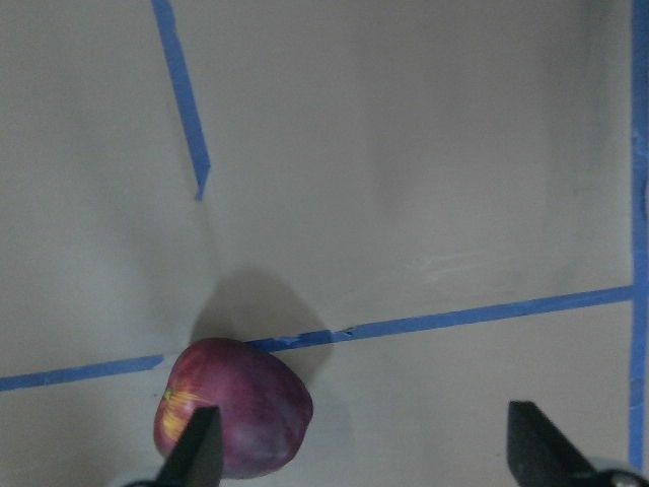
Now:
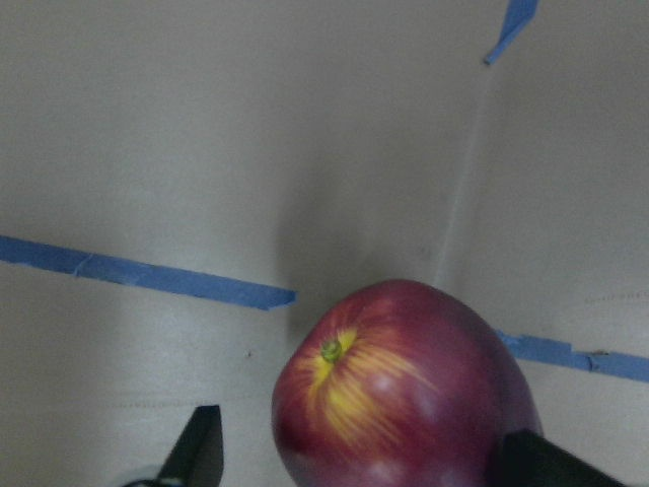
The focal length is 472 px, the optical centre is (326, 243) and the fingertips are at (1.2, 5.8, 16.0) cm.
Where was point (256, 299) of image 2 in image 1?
[144, 366]
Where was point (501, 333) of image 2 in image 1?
[285, 337]
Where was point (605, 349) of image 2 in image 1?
[353, 325]
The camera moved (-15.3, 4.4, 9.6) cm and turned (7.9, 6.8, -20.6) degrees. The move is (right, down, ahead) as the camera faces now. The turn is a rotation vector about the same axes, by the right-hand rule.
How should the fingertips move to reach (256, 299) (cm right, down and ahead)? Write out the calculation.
Same point in image 1: (144, 366)
Lens distortion: small
Without the rotation = (144, 366) rotated by (-7.9, -6.8, 20.6) degrees = (21, 356)
Shift in x = 21 − 256 = -235 px
Pixels from centre = 21 − 326 = -305 px
Depth = (focal length × move right − pixels from centre × move ahead) ÷ shift = (472 × (-15.3) − (-305) × 9.6) ÷ (-235) = (-7221.6 − (-2928)) ÷ (-235) = -4293.6 ÷ (-235) = 18.3 cm
Right of the camera = (x − centre x) × depth ÷ focal length = (256 − 326) × 18.3 ÷ 472 = -2.7 cm
Down from the camera = (y − centre y) × depth ÷ focal length = (299 − 243) × 18.3 ÷ 472 = 2.2 cm
Offset = (right, down, depth) − fingertips = (-2.7, 2.2, 18.3) − (1.2, 5.8, 16.0) = (-3.9, -3.6, 2.3) cm
If I closed now, would that point be between the fingertips? no
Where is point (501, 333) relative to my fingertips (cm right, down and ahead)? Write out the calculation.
Same point in image 1: (285, 337)
Lens distortion: small
Without the rotation = (285, 337) rotated by (-7.9, -6.8, 20.6) degrees = (182, 376)
Shift in x = 182 − 501 = -319 px
Pixels from centre = 182 − 326 = -144 px
Depth = (focal length × move right − pixels from centre × move ahead) ÷ shift = (472 × (-15.3) − (-144) × 9.6) ÷ (-319) = (-7221.6 − (-1382.4)) ÷ (-319) = -5839.2 ÷ (-319) = 18.3 cm
Right of the camera = (x − centre x) × depth ÷ focal length = (501 − 326) × 18.3 ÷ 472 = 6.8 cm
Down from the camera = (y − centre y) × depth ÷ focal length = (333 − 243) × 18.3 ÷ 472 = 3.5 cm
Offset = (right, down, depth) − fingertips = (6.8, 3.5, 18.3) − (1.2, 5.8, 16.0) = (5.6, -2.3, 2.3) cm
If I closed now, would that point be between the fingertips? no
